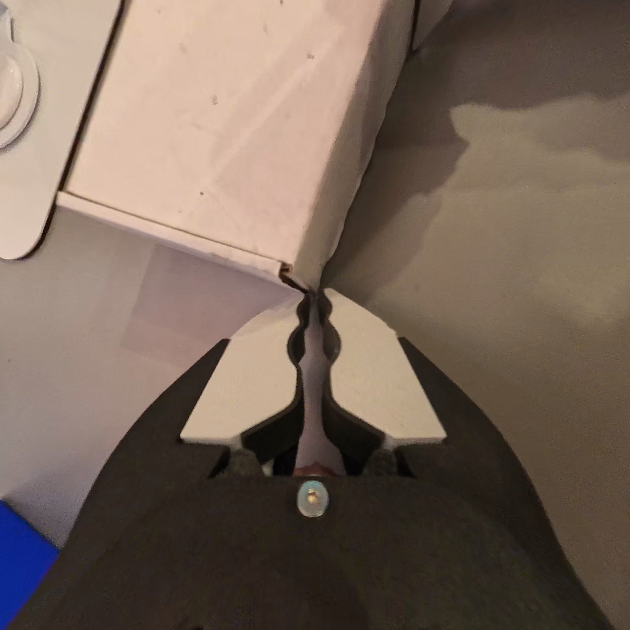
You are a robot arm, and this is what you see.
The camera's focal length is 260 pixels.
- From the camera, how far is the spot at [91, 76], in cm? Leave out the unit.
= 19.0
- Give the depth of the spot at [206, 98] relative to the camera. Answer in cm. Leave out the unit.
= 9.9
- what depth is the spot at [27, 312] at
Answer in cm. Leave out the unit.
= 19.6
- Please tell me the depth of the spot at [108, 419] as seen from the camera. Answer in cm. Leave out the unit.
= 17.4
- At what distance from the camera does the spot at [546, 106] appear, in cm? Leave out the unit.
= 12.7
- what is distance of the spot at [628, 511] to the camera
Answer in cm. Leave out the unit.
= 11.2
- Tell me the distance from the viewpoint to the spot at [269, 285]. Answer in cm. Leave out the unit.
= 15.5
